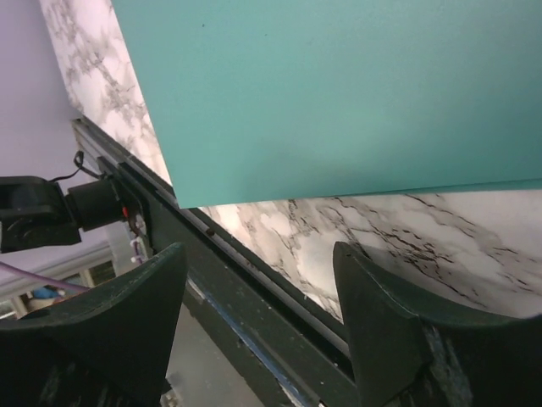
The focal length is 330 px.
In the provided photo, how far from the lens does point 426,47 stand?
0.310ft

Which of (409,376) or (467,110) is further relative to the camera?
(467,110)

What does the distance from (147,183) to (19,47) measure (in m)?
0.409

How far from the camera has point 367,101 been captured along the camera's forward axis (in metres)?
0.115

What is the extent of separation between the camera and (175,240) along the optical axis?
1.141 feet

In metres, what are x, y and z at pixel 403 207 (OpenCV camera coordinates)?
(0.046, 0.001, 0.118)

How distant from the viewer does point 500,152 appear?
0.088m

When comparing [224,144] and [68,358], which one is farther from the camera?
[224,144]

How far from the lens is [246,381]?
0.308 metres

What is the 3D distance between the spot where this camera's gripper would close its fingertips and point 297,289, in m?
0.060

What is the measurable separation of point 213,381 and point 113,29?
402 millimetres

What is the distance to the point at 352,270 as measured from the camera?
112 millimetres

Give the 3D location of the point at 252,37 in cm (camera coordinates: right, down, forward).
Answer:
(-0.9, -7.5, 14.8)

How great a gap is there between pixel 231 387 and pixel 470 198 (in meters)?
0.344

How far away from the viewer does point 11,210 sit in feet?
1.184

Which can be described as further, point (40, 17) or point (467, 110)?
point (40, 17)

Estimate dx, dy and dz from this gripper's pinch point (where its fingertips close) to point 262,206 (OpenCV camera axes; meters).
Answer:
(0.000, -0.019, 0.044)

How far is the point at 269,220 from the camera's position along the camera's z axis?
0.629ft

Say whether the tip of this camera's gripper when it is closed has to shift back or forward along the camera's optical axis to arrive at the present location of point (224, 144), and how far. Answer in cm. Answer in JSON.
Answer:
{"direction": "forward", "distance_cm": 4.7}

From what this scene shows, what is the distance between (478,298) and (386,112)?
6.8 centimetres

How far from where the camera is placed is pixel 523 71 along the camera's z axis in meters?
0.079

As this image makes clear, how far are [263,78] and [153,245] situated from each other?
1.080 ft

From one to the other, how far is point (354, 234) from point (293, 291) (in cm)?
7.5

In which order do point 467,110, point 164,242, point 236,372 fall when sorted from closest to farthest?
point 467,110 → point 236,372 → point 164,242

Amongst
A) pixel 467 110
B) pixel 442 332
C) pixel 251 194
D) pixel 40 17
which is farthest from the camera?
pixel 40 17

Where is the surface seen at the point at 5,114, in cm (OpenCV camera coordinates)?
(-47.3, -16.1, 58.0)

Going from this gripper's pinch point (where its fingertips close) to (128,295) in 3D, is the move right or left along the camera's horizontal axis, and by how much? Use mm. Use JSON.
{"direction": "left", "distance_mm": 32}
